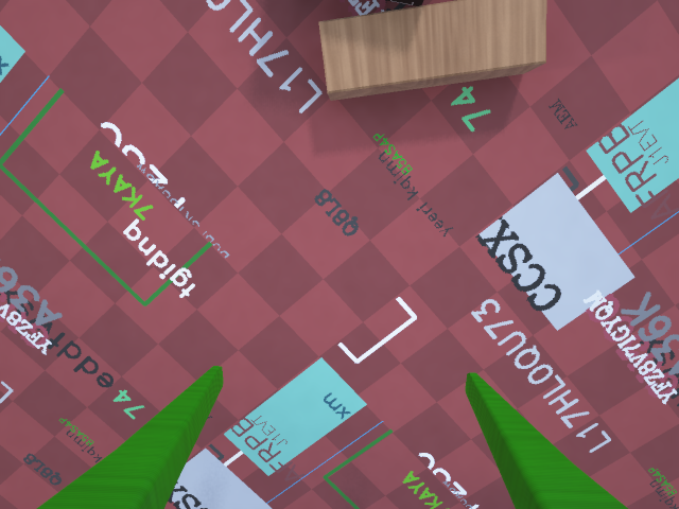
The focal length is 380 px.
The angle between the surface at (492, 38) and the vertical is 90 degrees.
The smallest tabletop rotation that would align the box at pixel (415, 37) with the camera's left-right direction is 7 degrees.
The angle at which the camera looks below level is 75 degrees.
